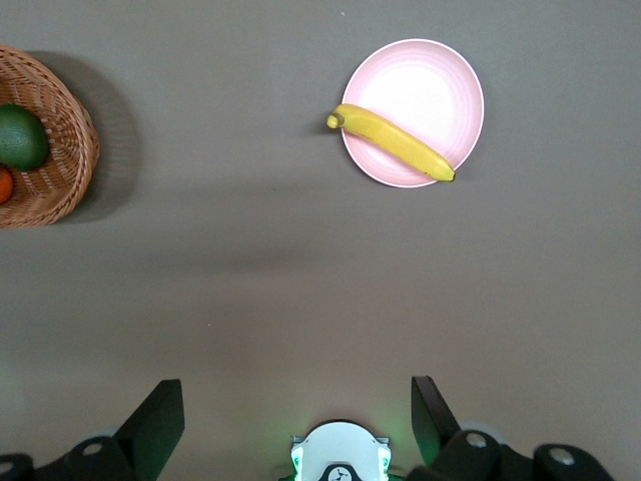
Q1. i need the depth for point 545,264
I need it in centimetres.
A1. 61.7 cm

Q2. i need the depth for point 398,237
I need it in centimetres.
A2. 61.5 cm

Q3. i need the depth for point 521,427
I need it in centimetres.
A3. 71.5 cm

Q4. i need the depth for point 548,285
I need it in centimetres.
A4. 62.8 cm

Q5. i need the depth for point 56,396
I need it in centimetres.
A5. 73.8 cm

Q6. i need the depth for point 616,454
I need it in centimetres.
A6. 72.5 cm

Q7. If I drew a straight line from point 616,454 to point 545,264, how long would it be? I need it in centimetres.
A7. 42.7 cm

